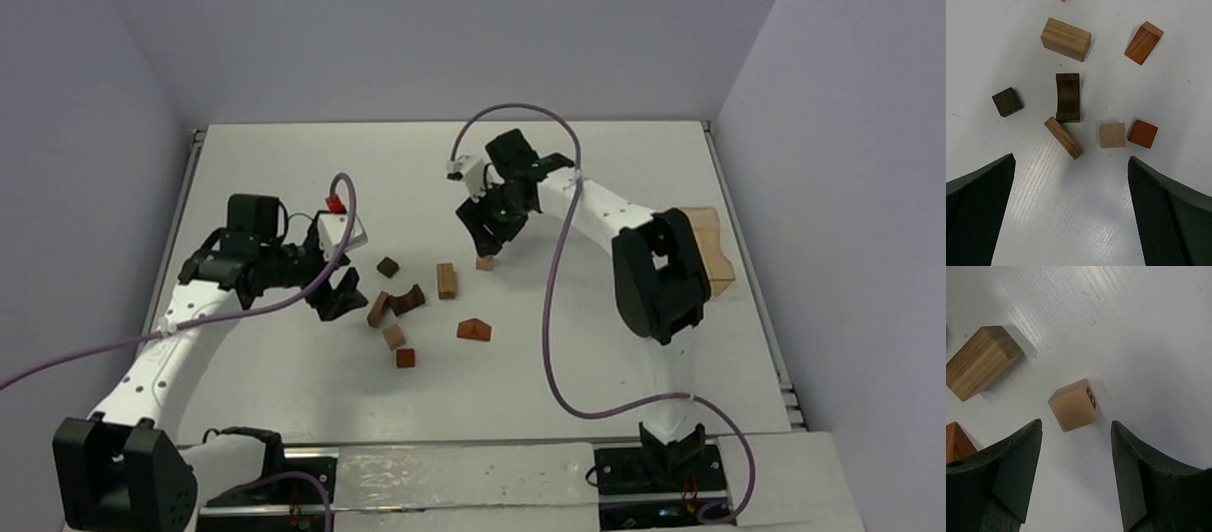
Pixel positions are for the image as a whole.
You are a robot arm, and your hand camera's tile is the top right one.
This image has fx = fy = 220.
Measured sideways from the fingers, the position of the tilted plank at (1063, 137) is fourteen millimetres to the left.
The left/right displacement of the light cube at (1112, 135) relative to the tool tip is forty-six millimetres to the right.
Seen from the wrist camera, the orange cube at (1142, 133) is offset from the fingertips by eighty-eight millimetres to the right.
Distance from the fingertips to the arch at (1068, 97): one hundred fifty-eight millimetres.
